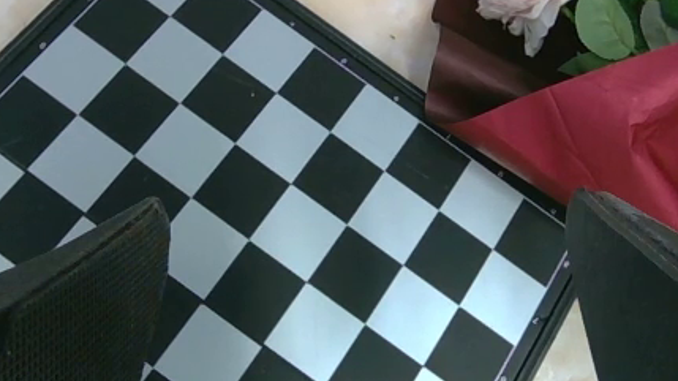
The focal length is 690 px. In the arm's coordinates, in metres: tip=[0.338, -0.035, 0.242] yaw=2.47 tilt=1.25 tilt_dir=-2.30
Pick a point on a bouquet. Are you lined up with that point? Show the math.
Bouquet: pixel (618, 78)
Going straight down, the gripper lands at: (302, 309)
Error right in the picture ~ 0.136 m
Error up in the picture ~ 0.098 m
Picture right, in the arm's axes = (cos(yaw), sin(yaw)) = (cos(2.47), sin(2.47)) = (-0.783, 0.622)
Picture up, in the arm's axes = (-sin(yaw), cos(yaw)) = (-0.622, -0.783)
Move = error right * picture right + error up * picture up = 0.136 * (-0.783, 0.622) + 0.098 * (-0.622, -0.783) = (-0.167, 0.008) m
New position = tip + move = (0.338, -0.035) + (-0.167, 0.008) = (0.171, -0.027) m
Length of the move = sqrt((-0.167)**2 + 0.008**2) = 0.167 m
Lined up (within 0.02 m)? 0.167 >= 0.02, so no
